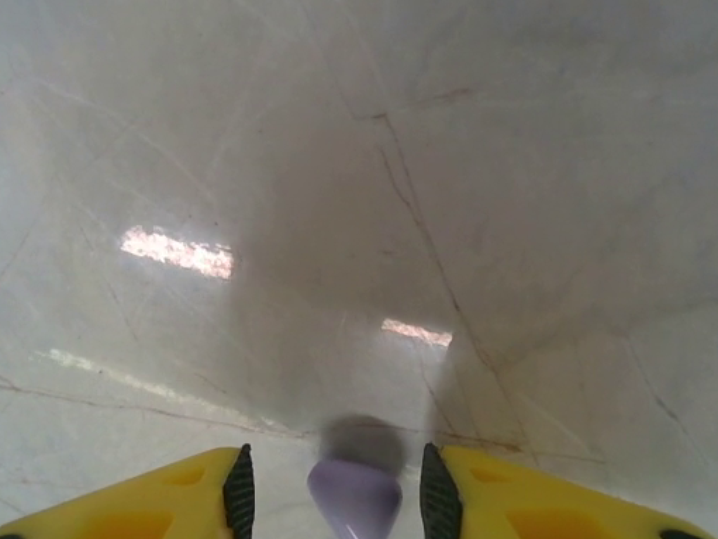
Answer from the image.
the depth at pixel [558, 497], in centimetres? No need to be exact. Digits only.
7

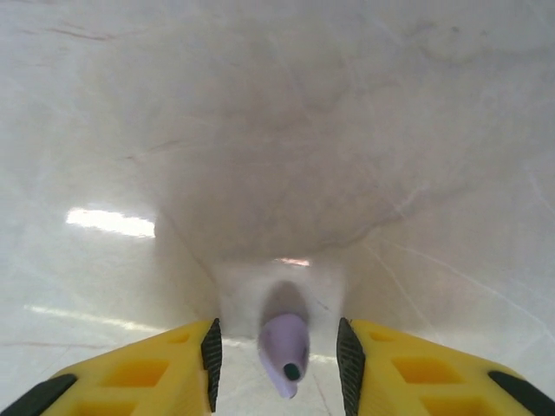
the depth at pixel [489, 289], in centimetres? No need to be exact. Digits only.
9

